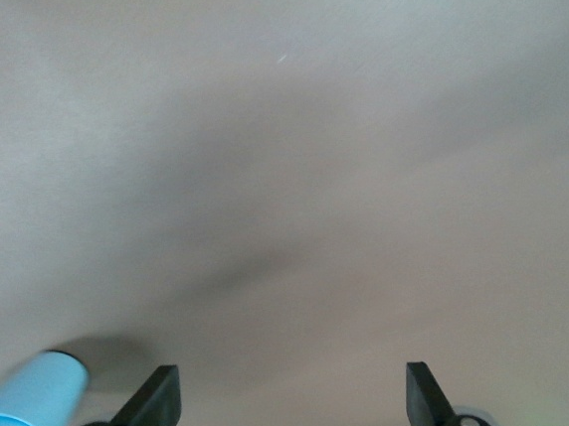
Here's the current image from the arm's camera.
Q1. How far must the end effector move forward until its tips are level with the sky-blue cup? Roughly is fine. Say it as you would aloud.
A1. One hundred sixty-five millimetres.

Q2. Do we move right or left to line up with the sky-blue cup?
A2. Left.

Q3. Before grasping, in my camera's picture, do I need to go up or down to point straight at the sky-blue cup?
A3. Down.

